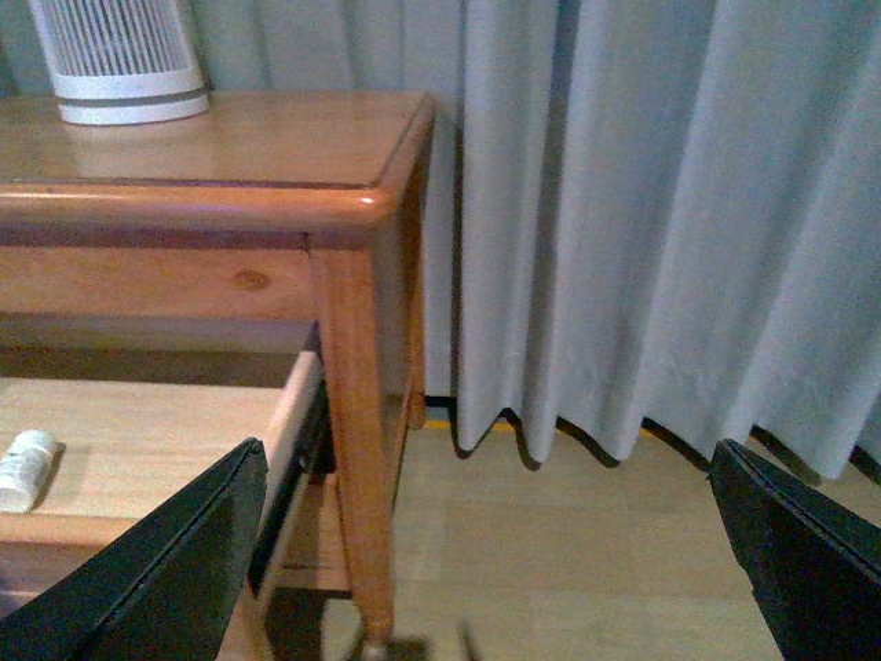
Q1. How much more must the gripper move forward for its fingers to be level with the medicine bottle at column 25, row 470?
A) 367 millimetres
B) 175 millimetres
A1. B) 175 millimetres

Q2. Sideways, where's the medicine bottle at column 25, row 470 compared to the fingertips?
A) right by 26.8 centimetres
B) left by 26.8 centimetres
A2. B) left by 26.8 centimetres

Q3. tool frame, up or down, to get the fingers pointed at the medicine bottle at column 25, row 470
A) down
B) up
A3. A) down

